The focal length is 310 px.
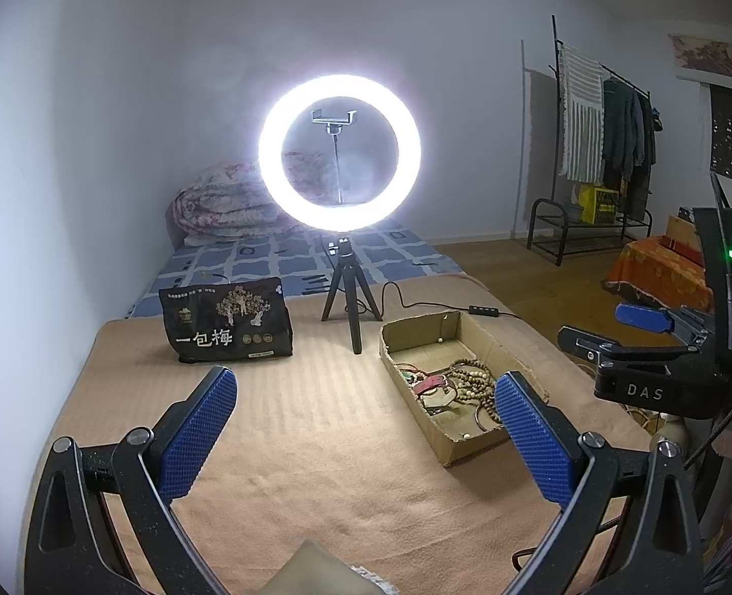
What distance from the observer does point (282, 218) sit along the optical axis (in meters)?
1.244

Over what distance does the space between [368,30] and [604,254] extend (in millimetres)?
2269

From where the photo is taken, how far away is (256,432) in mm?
398

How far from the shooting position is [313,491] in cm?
32.2

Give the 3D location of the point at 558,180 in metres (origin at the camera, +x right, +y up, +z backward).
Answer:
(1.522, 0.901, -2.008)

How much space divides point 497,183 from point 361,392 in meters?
1.987

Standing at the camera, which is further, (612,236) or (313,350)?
(612,236)

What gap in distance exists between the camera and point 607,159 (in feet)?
5.369

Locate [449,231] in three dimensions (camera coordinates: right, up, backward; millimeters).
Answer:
(568, 443, -2032)

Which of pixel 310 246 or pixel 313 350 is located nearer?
pixel 313 350

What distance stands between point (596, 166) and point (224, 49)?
2.455 metres

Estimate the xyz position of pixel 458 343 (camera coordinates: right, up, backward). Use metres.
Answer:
(0.174, -0.088, -0.568)

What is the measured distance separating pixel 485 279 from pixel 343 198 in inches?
51.47

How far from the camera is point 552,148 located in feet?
6.325

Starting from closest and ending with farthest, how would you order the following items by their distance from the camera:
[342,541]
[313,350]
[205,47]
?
1. [342,541]
2. [313,350]
3. [205,47]

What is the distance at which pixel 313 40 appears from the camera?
1.232 meters

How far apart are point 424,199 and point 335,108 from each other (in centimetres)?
154.5

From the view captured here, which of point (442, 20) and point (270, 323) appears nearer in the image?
point (270, 323)

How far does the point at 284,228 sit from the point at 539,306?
1.226 m

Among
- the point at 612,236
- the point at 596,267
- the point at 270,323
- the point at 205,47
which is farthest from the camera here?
the point at 612,236

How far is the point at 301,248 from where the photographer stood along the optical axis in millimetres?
1117

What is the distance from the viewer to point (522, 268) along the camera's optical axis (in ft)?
5.647

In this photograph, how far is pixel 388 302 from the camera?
2.396ft
